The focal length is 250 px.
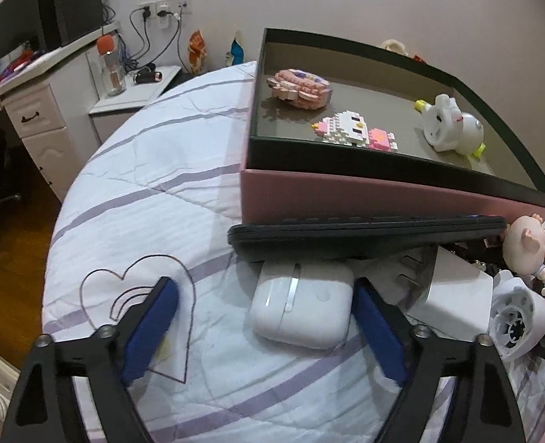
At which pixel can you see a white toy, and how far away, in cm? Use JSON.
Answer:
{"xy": [452, 124], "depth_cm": 16.8}

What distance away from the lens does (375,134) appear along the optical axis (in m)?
0.15

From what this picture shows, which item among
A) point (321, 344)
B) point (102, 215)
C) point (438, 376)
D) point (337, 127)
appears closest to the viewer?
point (438, 376)

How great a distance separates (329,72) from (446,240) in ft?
0.81

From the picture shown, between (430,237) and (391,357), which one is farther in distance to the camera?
(430,237)

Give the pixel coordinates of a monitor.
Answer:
[17, 23]

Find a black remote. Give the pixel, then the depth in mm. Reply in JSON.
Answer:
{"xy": [365, 230], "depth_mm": 95}

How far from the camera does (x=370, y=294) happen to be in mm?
99

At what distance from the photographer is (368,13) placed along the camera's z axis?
0.74m

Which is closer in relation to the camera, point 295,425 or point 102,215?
point 295,425

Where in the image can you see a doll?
(530,243)

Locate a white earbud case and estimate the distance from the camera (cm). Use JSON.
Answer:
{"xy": [302, 307], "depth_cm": 9.4}

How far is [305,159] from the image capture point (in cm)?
9.4

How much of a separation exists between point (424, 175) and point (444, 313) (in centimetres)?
6.9

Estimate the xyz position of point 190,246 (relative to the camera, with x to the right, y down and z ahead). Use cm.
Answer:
(-4.2, 1.3, 12.1)

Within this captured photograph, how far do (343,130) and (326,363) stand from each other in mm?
133

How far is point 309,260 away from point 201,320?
2.15 inches

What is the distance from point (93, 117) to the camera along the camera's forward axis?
28.20 inches

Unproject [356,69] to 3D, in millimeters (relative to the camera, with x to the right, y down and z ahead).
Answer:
(106, -187, 253)

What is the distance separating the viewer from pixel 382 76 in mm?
257

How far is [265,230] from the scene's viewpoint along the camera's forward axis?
9.6 centimetres

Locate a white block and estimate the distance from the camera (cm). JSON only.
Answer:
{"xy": [457, 294], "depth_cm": 9.9}

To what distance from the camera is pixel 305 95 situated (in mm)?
184
